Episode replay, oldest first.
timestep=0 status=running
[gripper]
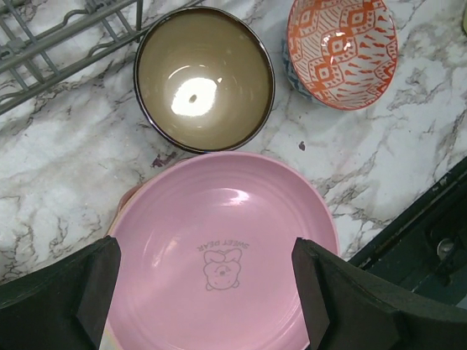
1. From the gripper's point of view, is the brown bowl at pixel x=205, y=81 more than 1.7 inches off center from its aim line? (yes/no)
no
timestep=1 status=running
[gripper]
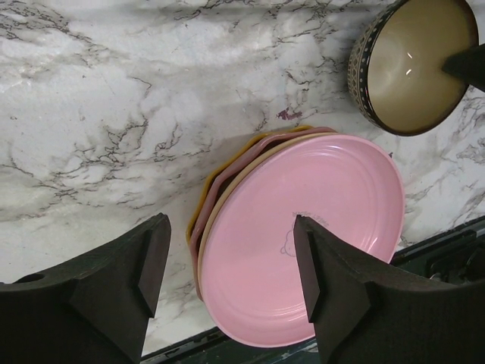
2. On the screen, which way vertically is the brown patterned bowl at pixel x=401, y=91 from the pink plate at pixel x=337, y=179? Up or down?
up
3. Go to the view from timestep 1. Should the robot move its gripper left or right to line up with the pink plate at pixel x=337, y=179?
right
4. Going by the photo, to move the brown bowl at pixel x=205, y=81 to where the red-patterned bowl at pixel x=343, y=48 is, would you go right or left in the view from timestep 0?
right
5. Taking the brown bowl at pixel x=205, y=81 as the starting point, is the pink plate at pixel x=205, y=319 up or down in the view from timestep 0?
down
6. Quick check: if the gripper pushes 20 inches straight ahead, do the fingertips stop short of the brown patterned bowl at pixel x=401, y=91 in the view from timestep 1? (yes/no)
no
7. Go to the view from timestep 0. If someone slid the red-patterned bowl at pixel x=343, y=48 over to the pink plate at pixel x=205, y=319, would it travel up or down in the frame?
down
